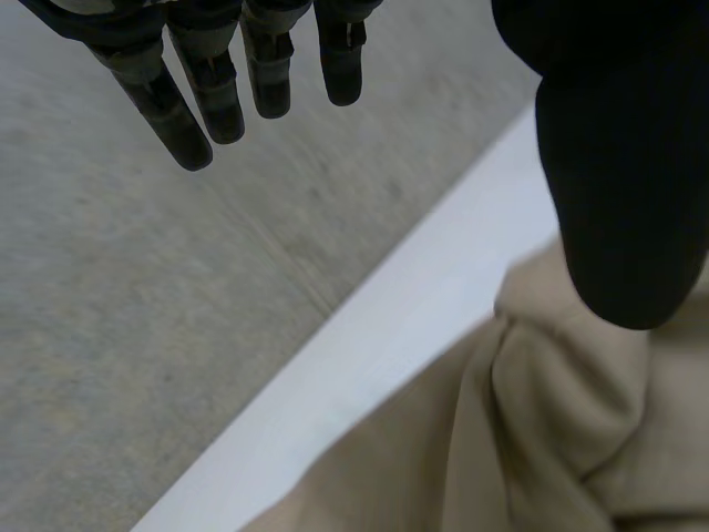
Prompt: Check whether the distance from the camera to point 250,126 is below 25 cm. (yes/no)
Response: no

